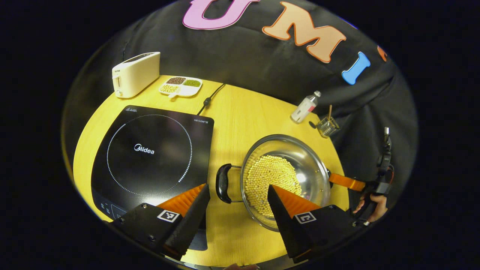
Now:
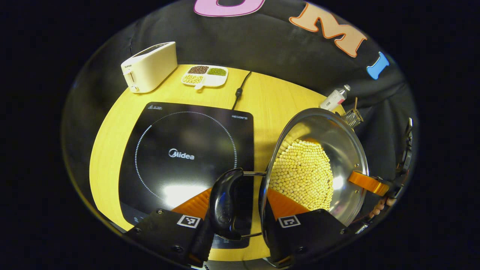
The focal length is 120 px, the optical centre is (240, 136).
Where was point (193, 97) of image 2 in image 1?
[166, 104]
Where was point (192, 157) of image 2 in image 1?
[153, 152]
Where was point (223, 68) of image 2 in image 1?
[198, 80]
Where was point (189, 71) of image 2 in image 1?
[168, 81]
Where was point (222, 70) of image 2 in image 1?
[197, 82]
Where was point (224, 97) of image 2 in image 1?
[194, 105]
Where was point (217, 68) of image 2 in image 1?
[193, 80]
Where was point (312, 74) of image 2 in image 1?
[284, 85]
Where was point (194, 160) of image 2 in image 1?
[154, 155]
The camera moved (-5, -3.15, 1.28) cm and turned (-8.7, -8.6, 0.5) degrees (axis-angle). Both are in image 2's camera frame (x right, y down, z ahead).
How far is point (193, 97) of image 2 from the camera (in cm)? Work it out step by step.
In image 1: (166, 104)
Lens distortion: too large to triangulate
Depth ≈ 32.2 cm
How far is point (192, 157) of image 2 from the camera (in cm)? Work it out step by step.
In image 1: (153, 152)
Lens distortion: too large to triangulate
Depth ≈ 19.1 cm
